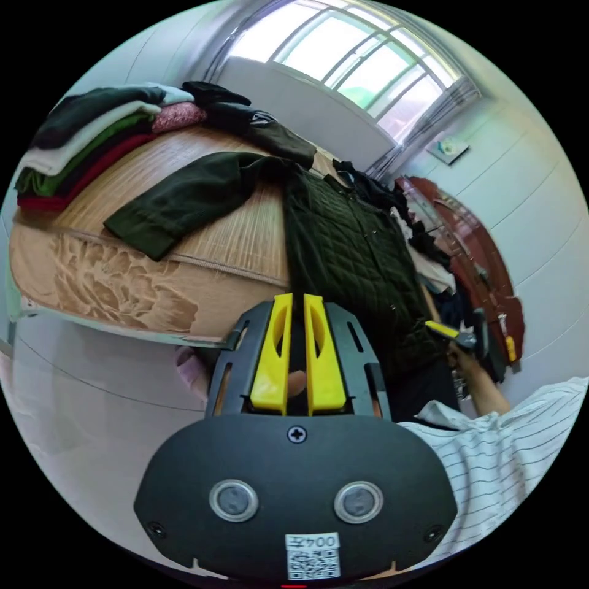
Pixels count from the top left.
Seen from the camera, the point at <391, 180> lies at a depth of 220 cm.
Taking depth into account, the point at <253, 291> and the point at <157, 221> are 21 cm apart.
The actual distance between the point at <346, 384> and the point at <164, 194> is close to 39 cm.
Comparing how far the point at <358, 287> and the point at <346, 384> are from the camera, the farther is the point at <358, 287>.
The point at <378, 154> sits 202 cm from the camera.
